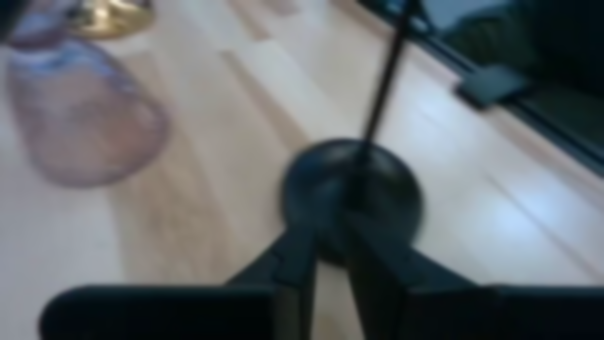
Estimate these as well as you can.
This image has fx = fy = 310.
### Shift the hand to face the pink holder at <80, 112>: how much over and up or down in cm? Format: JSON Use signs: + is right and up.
{"right_cm": -11.5, "up_cm": 3.4}

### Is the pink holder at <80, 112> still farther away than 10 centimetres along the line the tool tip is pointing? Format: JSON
{"estimate": false}

